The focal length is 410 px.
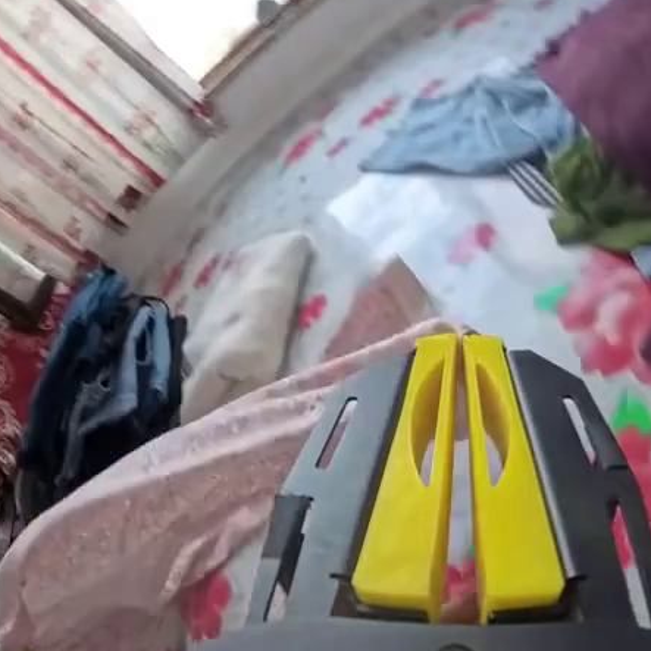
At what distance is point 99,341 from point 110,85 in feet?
4.50

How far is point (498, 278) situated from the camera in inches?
20.13

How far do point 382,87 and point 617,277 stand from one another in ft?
3.93

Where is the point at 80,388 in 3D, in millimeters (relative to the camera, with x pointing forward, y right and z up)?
(697, -451, -105)

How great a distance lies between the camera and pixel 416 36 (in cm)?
146.3

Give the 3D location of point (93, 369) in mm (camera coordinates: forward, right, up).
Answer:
(702, -423, -72)

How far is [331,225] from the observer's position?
945 millimetres

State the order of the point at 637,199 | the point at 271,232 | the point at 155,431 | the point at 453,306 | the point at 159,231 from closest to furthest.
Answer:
the point at 637,199
the point at 453,306
the point at 155,431
the point at 271,232
the point at 159,231

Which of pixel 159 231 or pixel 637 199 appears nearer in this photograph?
pixel 637 199

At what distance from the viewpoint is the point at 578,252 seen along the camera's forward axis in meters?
0.44

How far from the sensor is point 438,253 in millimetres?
627

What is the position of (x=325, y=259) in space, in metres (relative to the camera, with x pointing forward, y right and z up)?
(0.879, -0.003, 0.140)

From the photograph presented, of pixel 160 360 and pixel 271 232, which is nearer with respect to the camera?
pixel 160 360

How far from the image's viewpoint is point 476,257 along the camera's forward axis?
0.56 m

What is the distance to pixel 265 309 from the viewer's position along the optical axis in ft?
2.51

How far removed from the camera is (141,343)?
843 millimetres

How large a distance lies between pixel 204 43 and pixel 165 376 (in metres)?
1.62

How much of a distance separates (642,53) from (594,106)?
0.09 meters

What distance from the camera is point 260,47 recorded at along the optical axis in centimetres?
150.6

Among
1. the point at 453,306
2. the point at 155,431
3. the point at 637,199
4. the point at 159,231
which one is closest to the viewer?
the point at 637,199

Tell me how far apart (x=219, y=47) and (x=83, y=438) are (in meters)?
1.74

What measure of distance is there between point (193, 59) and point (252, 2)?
1.200 ft
